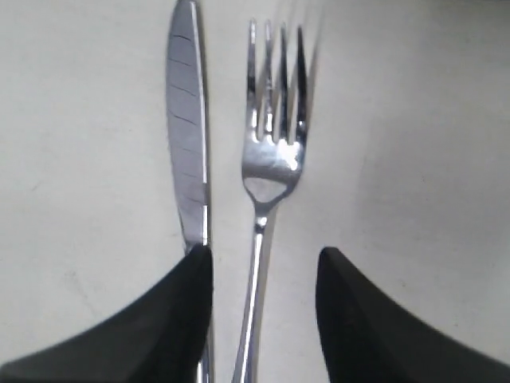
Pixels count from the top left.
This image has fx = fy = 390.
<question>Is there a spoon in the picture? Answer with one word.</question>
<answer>No</answer>
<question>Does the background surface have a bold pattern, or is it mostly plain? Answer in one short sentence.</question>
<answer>The surface is mostly plain.</answer>
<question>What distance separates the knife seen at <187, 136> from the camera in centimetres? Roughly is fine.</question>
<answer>~17 cm</answer>
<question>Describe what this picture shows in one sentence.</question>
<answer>A silver knife and a silver fork lie side by side on a pale surface, with two dark gripper fingers at the bottom of the view.</answer>
